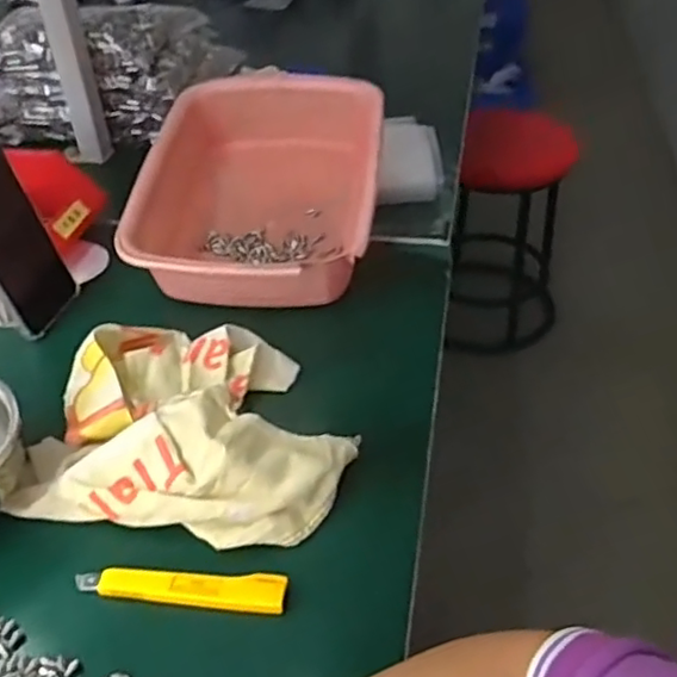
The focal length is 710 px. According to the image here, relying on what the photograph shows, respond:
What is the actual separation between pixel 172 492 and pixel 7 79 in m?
0.661

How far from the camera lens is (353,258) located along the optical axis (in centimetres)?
58.4

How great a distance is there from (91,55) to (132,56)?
0.180 ft

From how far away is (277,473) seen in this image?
454 millimetres

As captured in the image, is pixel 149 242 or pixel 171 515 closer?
pixel 171 515

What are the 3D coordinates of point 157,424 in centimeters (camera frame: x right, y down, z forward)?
(-12.1, 5.8, 46.9)

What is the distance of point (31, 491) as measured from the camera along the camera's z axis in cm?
47.7

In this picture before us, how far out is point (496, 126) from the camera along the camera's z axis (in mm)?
1633

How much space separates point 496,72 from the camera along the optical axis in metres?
2.758

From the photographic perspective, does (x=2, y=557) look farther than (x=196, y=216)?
No

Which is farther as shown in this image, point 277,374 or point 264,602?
point 277,374

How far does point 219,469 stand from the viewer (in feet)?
1.447

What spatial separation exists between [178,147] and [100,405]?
1.031 feet

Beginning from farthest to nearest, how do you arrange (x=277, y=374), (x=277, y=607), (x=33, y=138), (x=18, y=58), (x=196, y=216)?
(x=33, y=138) > (x=18, y=58) > (x=196, y=216) > (x=277, y=374) > (x=277, y=607)

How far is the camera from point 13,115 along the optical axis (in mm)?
903

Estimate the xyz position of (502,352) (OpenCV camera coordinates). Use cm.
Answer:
(41.5, 3.7, 179.5)

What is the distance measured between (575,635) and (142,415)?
31.1 cm

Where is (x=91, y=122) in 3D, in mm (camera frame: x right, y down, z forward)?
(-295, -257, 854)

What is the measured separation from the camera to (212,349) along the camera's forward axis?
1.828ft

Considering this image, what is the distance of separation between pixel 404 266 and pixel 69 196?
1.139 feet

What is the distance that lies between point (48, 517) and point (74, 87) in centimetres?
56.5

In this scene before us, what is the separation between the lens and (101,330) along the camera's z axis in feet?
1.767

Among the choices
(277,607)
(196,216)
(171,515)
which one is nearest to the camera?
(277,607)
